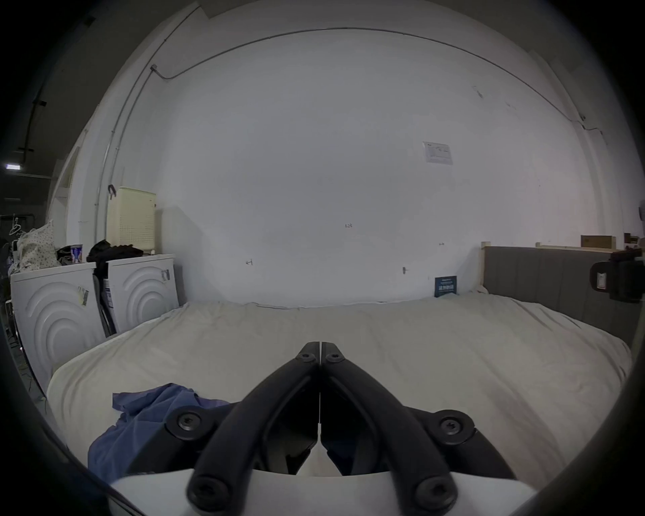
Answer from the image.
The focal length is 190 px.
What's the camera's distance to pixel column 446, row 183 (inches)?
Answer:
It's roughly 41.9 inches from the lens.
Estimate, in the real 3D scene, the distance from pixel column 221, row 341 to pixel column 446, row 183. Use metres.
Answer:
About 1.548 metres apart.
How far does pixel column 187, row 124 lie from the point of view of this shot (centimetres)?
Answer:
Roughly 117.0 centimetres.
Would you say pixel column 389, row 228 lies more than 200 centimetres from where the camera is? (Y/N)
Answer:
N
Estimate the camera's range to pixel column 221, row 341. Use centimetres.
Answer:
Pixel column 221, row 341 sits about 61.3 centimetres away.
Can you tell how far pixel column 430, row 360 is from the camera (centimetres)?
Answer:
44.8 centimetres from the camera.
